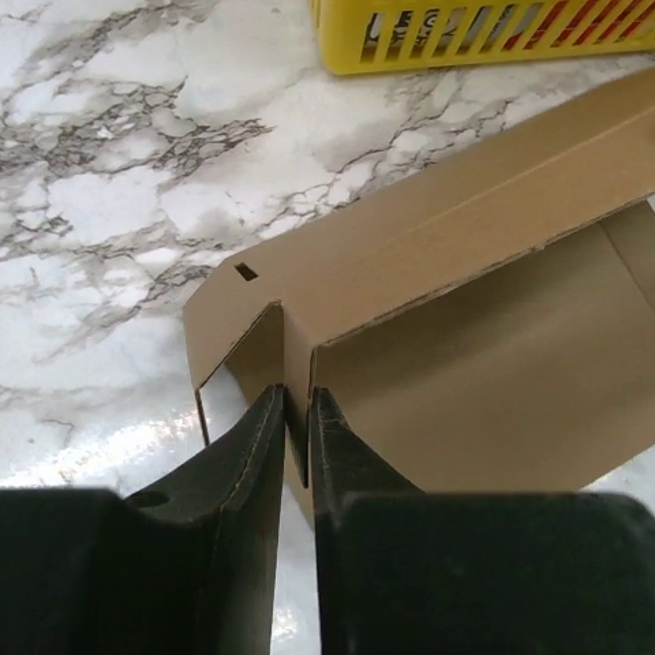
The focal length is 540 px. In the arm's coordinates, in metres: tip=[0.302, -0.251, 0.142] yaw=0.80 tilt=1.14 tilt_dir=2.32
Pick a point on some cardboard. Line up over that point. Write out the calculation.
Cardboard: pixel (500, 341)
Going straight down, the gripper lands at: (297, 401)
Error right in the image ≈ 0.117 m
Error up in the image ≈ 0.049 m
Image right, in the arm's axes = (cos(yaw), sin(yaw)) = (cos(0.80), sin(0.80)) = (0.697, 0.717)
Image up, in the arm's axes = (-sin(yaw), cos(yaw)) = (-0.717, 0.697)
Move = error right · image right + error up · image up = 0.117 · (0.697, 0.717) + 0.049 · (-0.717, 0.697) = (0.046, 0.118) m
Goal = tip + move = (0.302, -0.251) + (0.046, 0.118) = (0.348, -0.133) m
Length of the move = √(0.046² + 0.118²) = 0.127 m
Lined up already (within 0.02 m)? 0.127 ≥ 0.02, so no
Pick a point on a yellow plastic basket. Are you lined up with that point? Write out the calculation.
Yellow plastic basket: pixel (366, 34)
Going straight down, the gripper lands at: (297, 401)
Error right in the image ≈ 0.040 m
Error up in the image ≈ 0.203 m
Image right, in the arm's axes = (cos(yaw), sin(yaw)) = (cos(0.80), sin(0.80)) = (0.697, 0.717)
Image up, in the arm's axes = (-sin(yaw), cos(yaw)) = (-0.717, 0.697)
Move = error right · image right + error up · image up = 0.040 · (0.697, 0.717) + 0.203 · (-0.717, 0.697) = (-0.118, 0.170) m
Goal = tip + move = (0.302, -0.251) + (-0.118, 0.170) = (0.184, -0.081) m
Length of the move = √((-0.118)² + 0.170²) = 0.207 m
Lined up (within 0.02 m)? 0.207 ≥ 0.02, so no
